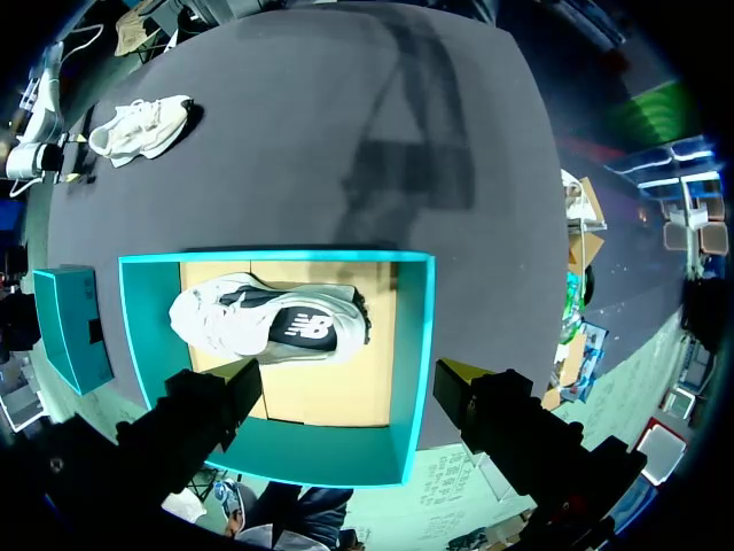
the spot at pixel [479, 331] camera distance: 35 cm
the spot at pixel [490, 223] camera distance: 34 cm
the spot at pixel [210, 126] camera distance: 31 cm
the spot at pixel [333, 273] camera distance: 34 cm
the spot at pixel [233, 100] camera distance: 31 cm
